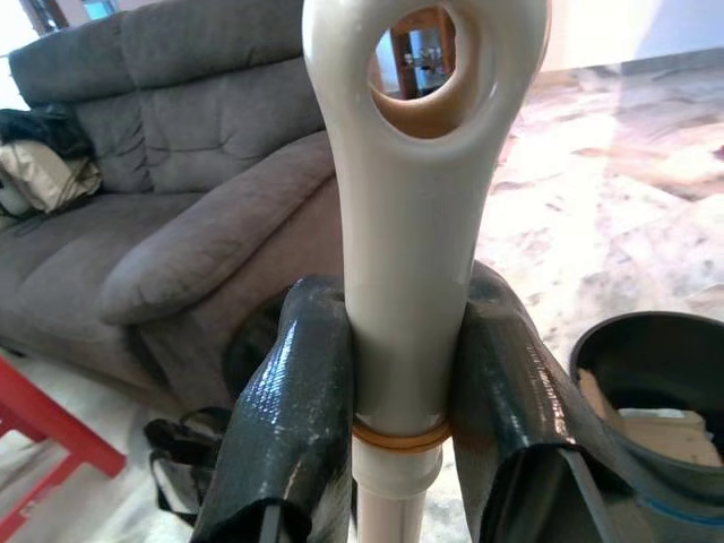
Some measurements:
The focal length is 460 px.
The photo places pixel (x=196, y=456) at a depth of 0.88 m.
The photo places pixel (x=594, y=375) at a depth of 0.76 m.
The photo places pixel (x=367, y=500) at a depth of 0.11 m.
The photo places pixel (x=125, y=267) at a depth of 0.82 m.
